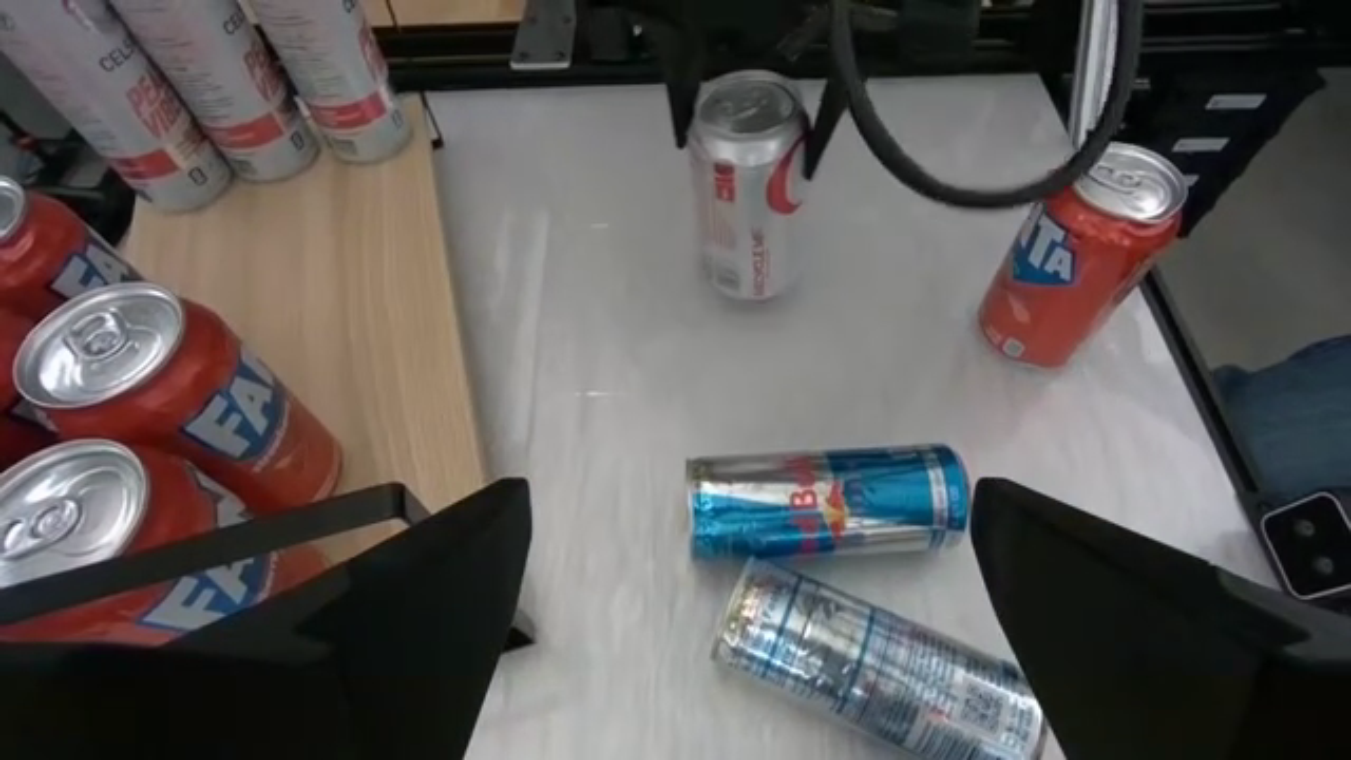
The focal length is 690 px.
[INFO] gripper opening for the silver can near (748, 129): 58 millimetres
[INFO] the red can near (1094, 235) width estimate: 65 millimetres
[INFO] length of the silver can near (748, 129): 127 millimetres
